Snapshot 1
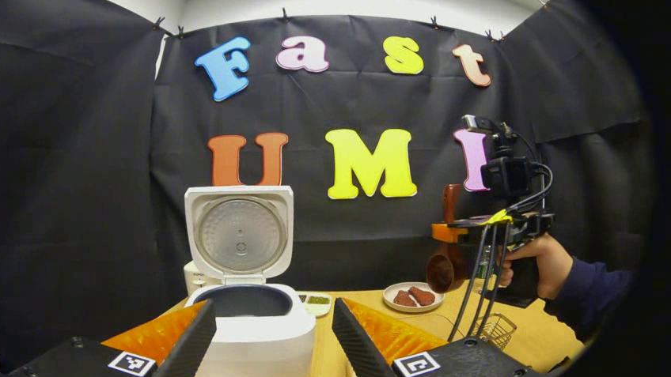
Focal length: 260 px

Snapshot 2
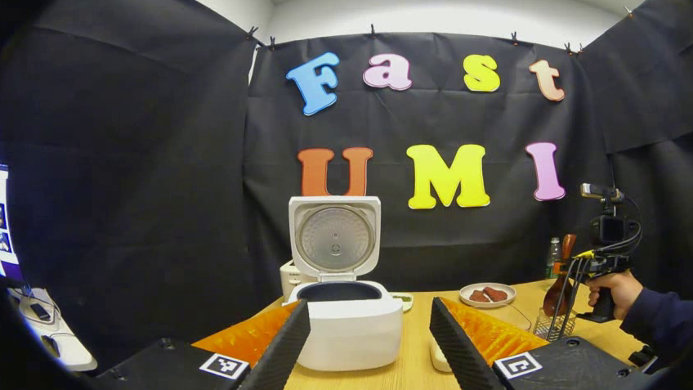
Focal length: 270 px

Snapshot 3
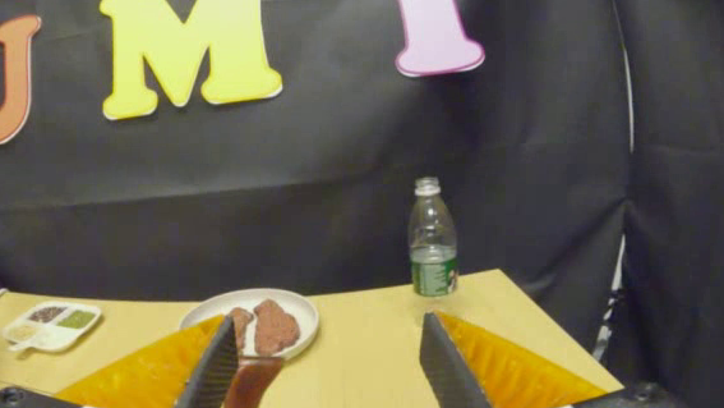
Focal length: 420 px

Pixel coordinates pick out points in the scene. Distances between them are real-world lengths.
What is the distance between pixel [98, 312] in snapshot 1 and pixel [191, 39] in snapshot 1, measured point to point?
About 1495 mm.
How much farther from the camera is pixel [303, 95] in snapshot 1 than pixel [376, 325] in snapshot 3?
459 mm.
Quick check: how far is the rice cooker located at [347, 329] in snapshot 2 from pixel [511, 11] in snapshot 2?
About 2247 mm.
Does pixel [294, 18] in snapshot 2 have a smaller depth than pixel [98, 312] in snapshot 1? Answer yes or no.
No.
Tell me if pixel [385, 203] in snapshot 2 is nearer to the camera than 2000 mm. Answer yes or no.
Yes.
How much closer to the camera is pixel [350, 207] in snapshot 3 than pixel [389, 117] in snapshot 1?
312 mm.
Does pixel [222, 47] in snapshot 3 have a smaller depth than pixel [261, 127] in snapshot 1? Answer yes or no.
Yes.
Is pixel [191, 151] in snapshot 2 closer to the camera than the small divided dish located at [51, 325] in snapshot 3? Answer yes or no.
No.
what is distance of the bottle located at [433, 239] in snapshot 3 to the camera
About 513 mm.
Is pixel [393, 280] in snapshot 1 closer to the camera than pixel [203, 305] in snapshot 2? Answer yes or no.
No.
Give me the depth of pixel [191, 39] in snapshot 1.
About 949 mm.
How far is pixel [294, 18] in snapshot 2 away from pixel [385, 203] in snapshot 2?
About 1876 mm.
